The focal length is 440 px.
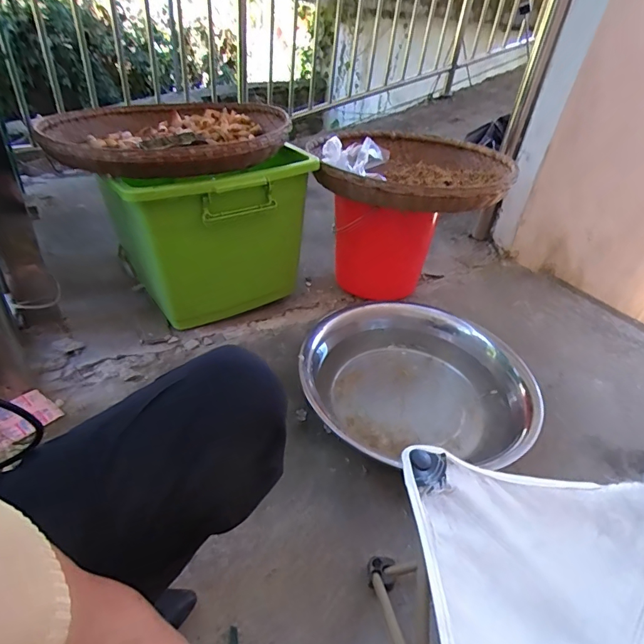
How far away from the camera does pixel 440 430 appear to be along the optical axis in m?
0.840

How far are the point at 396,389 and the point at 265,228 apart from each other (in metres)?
0.453

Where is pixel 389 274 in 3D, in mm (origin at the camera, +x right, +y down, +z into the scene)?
(187, -131, 1211)

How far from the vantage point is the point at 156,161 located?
0.772 m

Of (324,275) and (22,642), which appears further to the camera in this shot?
(324,275)

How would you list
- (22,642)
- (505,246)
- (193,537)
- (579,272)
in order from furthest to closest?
1. (579,272)
2. (505,246)
3. (193,537)
4. (22,642)

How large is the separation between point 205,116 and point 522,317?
100.6 centimetres

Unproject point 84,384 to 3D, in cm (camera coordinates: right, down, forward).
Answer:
(-47.2, 12.5, 86.6)

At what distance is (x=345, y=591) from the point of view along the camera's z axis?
2.070 ft

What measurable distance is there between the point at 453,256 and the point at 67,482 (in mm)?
1309

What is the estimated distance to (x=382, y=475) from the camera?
0.788m

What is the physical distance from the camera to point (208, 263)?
950 millimetres

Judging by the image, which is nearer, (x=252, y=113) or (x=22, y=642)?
(x=22, y=642)

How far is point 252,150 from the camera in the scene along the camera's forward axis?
86.0cm

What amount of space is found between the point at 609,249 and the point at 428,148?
1.154m

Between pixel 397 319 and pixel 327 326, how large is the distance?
177 mm

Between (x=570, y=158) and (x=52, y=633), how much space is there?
1656 millimetres

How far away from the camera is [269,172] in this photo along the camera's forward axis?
2.939 feet

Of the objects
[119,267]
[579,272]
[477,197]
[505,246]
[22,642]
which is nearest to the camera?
[22,642]

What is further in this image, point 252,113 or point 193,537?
point 252,113

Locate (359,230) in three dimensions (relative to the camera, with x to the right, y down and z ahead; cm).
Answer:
(9.5, -23.3, 111.0)

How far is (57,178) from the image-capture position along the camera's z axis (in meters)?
1.655

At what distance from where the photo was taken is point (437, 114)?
2492mm
